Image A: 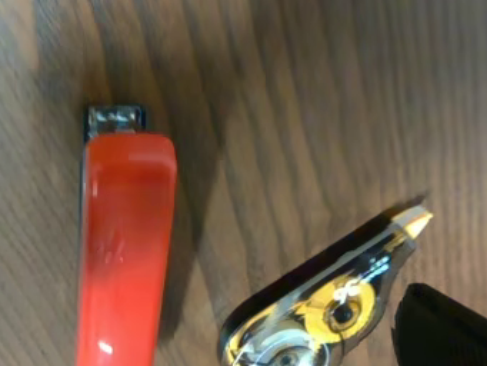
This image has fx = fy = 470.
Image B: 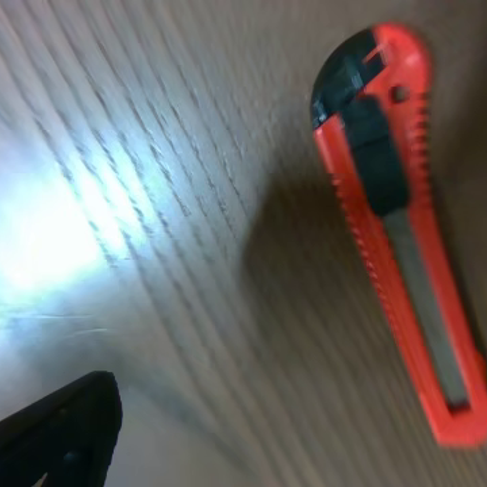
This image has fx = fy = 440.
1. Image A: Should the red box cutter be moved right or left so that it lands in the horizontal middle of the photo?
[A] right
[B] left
A
